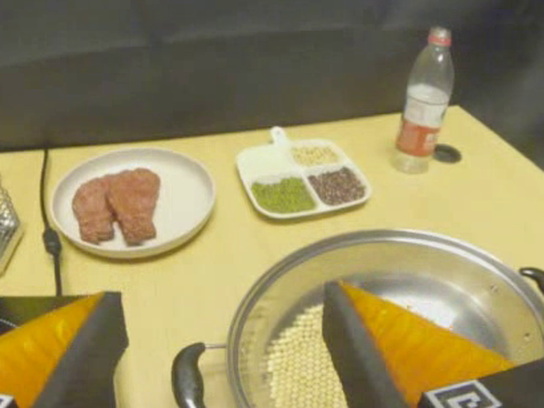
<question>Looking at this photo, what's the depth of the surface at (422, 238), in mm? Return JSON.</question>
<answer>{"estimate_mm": 403}</answer>
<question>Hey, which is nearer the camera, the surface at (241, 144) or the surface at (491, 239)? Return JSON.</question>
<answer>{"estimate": "surface at (491, 239)"}</answer>
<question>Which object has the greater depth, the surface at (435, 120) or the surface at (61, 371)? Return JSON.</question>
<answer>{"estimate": "surface at (435, 120)"}</answer>
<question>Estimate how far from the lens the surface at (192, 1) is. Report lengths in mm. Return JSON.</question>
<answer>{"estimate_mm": 535}</answer>
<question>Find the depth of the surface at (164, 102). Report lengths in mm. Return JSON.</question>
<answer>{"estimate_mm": 646}</answer>
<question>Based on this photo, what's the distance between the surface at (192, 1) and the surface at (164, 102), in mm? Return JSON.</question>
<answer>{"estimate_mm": 192}</answer>
